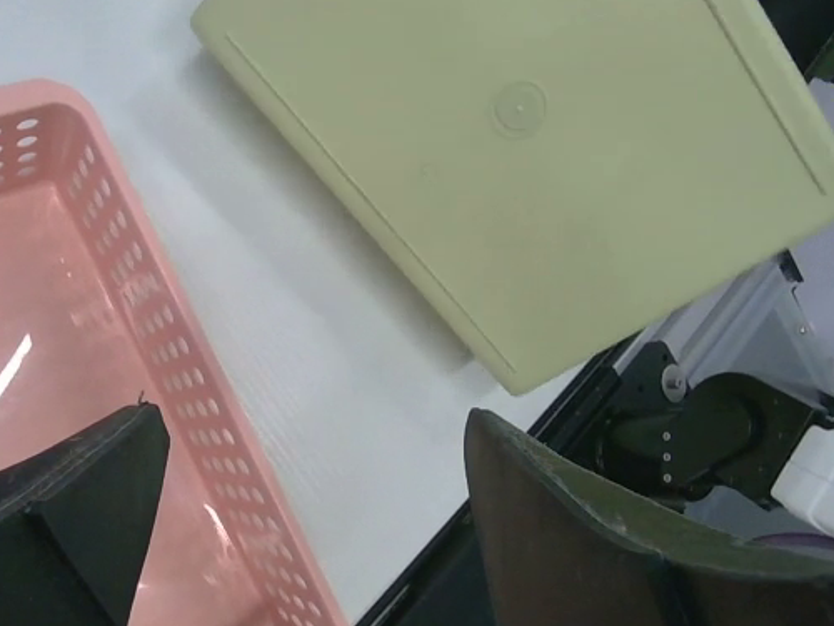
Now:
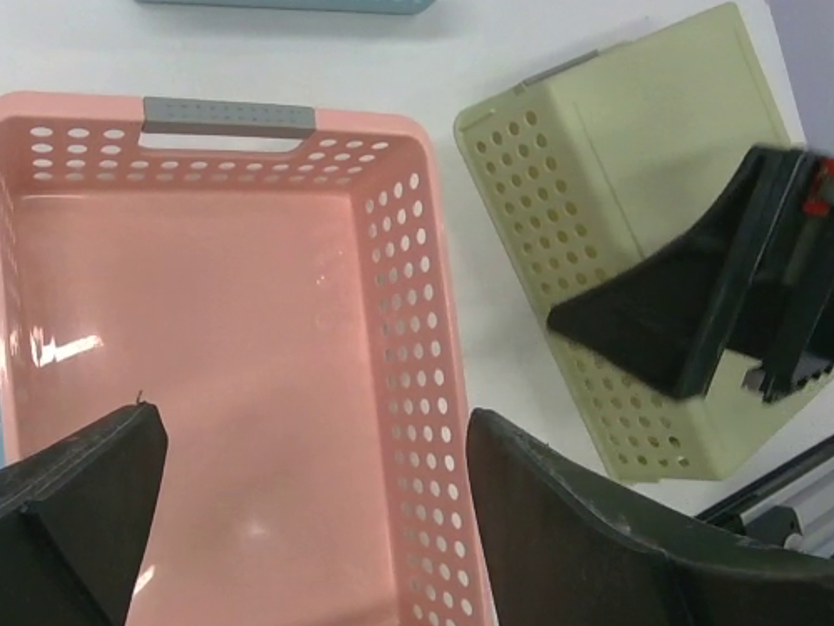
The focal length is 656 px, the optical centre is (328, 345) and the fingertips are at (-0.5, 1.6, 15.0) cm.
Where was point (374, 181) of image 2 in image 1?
[62, 161]
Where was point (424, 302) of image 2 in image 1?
[155, 295]
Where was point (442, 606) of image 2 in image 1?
[297, 608]
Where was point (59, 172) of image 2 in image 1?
out of view
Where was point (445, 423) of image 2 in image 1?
[223, 425]
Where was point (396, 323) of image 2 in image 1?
[144, 320]
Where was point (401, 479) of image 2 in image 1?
[217, 487]
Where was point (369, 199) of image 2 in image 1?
[68, 183]
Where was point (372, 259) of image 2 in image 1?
[100, 252]
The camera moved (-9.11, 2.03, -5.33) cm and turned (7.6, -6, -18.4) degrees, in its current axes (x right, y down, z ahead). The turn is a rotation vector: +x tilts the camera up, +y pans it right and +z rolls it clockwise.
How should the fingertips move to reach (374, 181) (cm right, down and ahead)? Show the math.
In image 1: (62, 161)
Lens distortion: small
Corrected for the turn = (62, 161) rotated by (-7.6, 6, 18.4) degrees = (198, 196)
Disparity in x = 198 − 374 = -176 px
Pixels from centre = 198 − 328 = -130 px
Depth = (focal length × move right − pixels from centre × move ahead) / disparity = (656 × (-9.11) − (-130) × (-5.33)) / (-176) = (-5976.16 − 692.9) / (-176) = -6669.06 / (-176) = 37.9 cm
Right of the camera = (x − centre x) × depth / focal length = (374 − 328) × 37.9 / 656 = 2.7 cm
Down from the camera = (y − centre y) × depth / focal length = (181 − 345) × 37.9 / 656 = -9.5 cm
From the fingertips = (right, down, depth) − fingertips = (2.7, -9.5, 37.9) − (-0.5, 1.6, 15.0) = (3.2, -11.1, 22.9) cm
Would the fingertips close on that exact spot? no
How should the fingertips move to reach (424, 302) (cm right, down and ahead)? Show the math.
In image 1: (155, 295)
Lens distortion: small
Corrected for the turn = (155, 295) rotated by (-7.6, 6, 18.4) degrees = (237, 341)
Disparity in x = 237 − 424 = -187 px
Pixels from centre = 237 − 328 = -91 px
Depth = (focal length × move right − pixels from centre × move ahead) / disparity = (656 × (-9.11) − (-91) × (-5.33)) / (-187) = (-5976.16 − 485.03) / (-187) = -6461.19 / (-187) = 34.6 cm
Right of the camera = (x − centre x) × depth / focal length = (424 − 328) × 34.6 / 656 = 5.1 cm
Down from the camera = (y − centre y) × depth / focal length = (302 − 345) × 34.6 / 656 = -2.3 cm
From the fingertips = (right, down, depth) − fingertips = (5.1, -2.3, 34.6) − (-0.5, 1.6, 15.0) = (5.6, -3.9, 19.6) cm
Would the fingertips close on that exact spot? no
